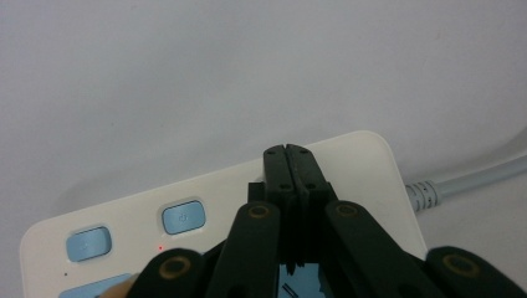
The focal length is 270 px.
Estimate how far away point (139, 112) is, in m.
0.15
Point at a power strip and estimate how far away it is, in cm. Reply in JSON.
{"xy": [353, 157], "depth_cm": 11.5}
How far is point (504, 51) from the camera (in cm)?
15.2
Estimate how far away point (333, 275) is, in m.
0.07
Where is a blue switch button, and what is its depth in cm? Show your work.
Location: (183, 216)
Edges: (163, 223), (204, 212)
Size in pixels = √((204 - 163)² + (223 - 212)²) = 42 px
True size ≈ 1.8 cm
Depth = focal length × true size / size in pixels = 270 × 1.8 / 42 = 11.6 cm
